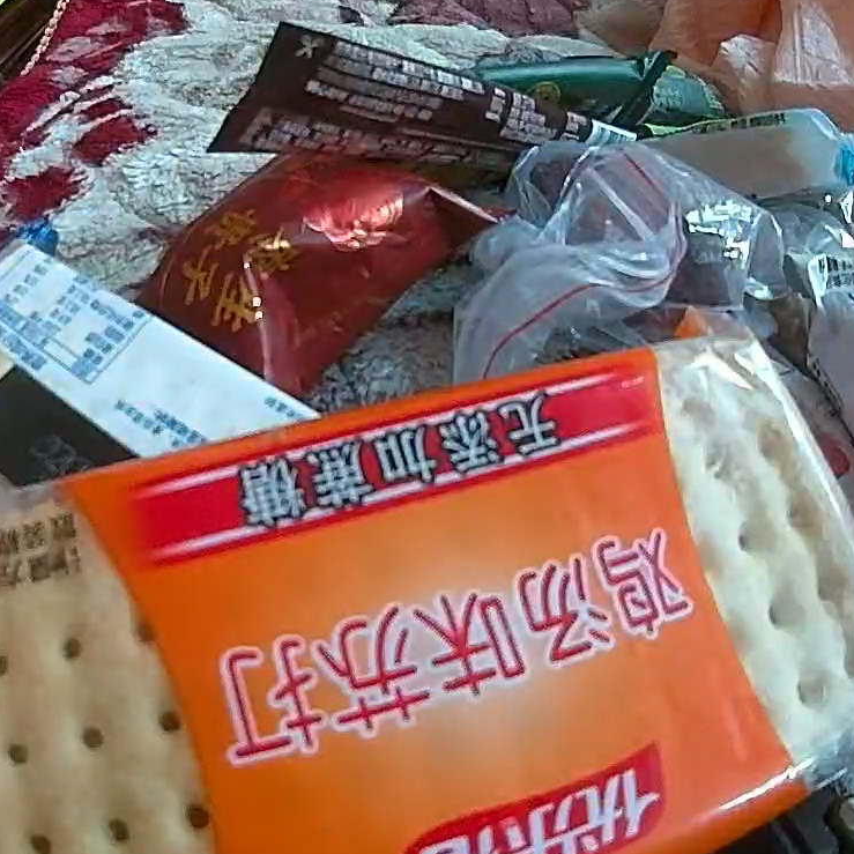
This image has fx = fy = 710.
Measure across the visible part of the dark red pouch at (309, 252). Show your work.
True span ≈ 3.7 cm
Edge pixels: (245, 180), (374, 324)
Span in the image = √((374 - 245)² + (324 - 180)²) = 193 px
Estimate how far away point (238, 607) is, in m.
0.063
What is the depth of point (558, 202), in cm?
13.2
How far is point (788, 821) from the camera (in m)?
0.062
